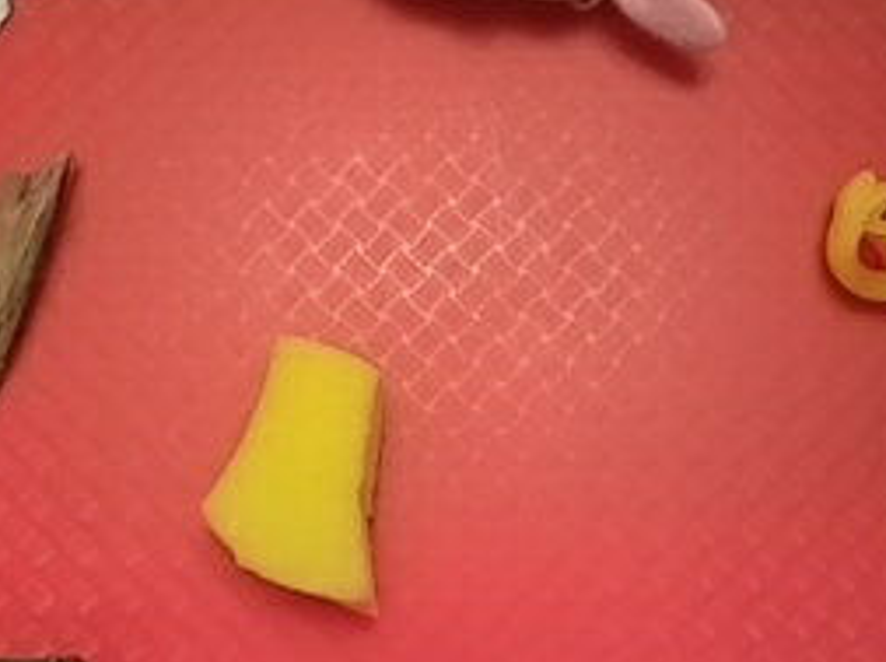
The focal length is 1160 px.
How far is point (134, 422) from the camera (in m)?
0.29
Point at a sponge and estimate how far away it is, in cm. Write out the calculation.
Location: (292, 499)
Edges: (287, 586), (298, 338)
Span in the image = sqrt((298 - 287)^2 + (586 - 338)^2) = 248 px
Actual span ≈ 5.8 cm
Distance from the camera = focal length * actual span / span in the image = 1160 * 5.8 / 248 = 27.1 cm
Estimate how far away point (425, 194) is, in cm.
29.6
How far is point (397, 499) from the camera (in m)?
0.29
